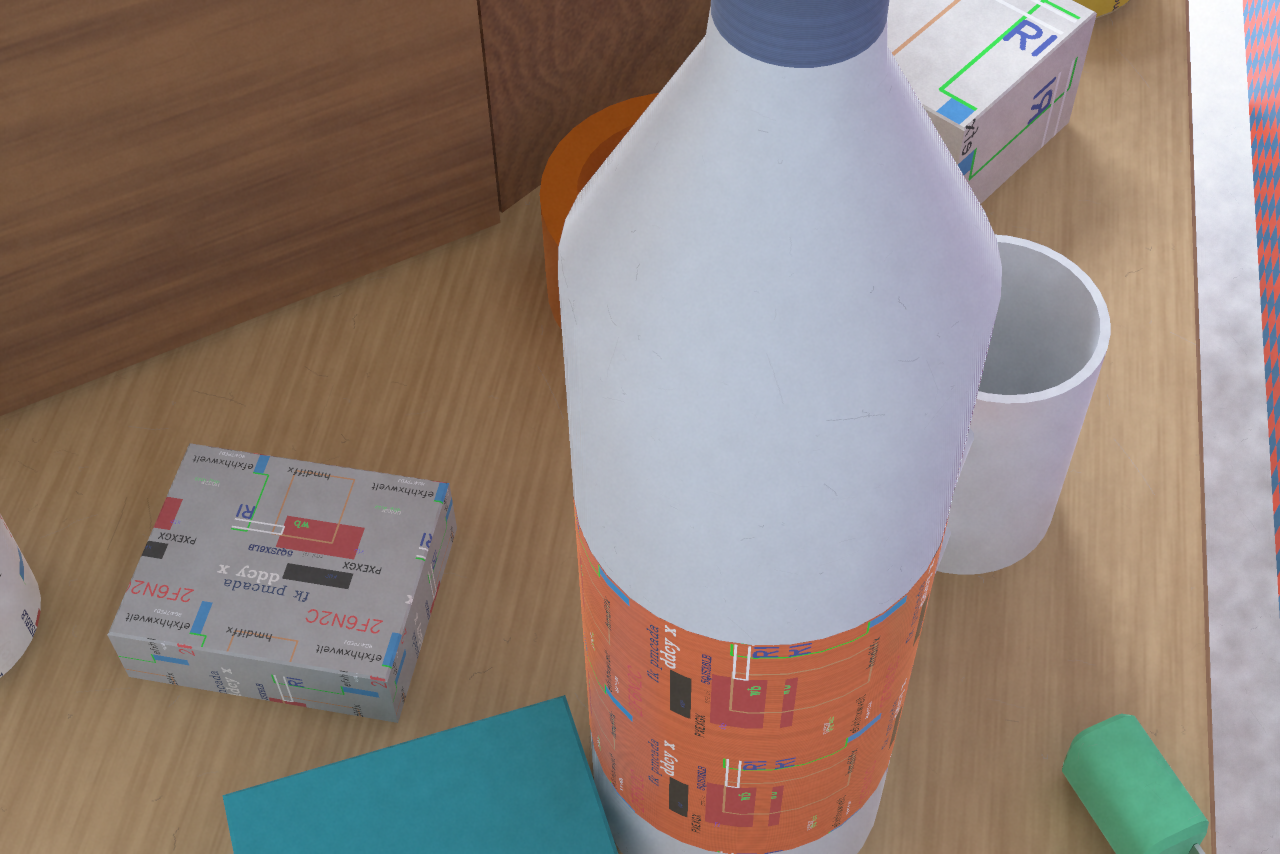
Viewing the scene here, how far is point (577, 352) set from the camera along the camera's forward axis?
33.9 centimetres

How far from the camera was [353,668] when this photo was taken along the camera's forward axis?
1.710ft

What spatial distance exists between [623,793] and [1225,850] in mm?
1139

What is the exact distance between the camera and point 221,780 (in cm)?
53.0

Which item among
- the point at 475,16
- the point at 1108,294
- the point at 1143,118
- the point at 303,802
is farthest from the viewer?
the point at 1143,118

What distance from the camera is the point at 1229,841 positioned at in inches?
58.00

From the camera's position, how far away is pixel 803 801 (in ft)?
1.475

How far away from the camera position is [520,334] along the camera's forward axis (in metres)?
0.635

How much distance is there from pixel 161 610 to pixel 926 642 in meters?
0.241

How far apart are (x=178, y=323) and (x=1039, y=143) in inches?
13.30

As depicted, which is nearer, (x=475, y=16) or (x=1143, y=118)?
(x=475, y=16)

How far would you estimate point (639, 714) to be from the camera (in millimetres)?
430

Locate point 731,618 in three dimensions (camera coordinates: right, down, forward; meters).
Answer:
(0.020, 0.041, 0.373)

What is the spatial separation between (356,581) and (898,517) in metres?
0.235

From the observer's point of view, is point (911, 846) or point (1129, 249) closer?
point (911, 846)

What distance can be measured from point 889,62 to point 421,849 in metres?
0.273

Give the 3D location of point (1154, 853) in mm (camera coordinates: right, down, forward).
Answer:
(145, 121, 490)

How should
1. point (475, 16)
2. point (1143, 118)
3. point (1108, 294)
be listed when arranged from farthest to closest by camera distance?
point (1143, 118), point (1108, 294), point (475, 16)

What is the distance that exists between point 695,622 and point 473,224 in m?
0.313

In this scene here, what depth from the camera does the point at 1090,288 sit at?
523mm

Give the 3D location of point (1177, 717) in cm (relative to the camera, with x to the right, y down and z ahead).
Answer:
(16.8, 9.1, 54.0)

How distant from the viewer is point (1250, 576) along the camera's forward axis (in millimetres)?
1630
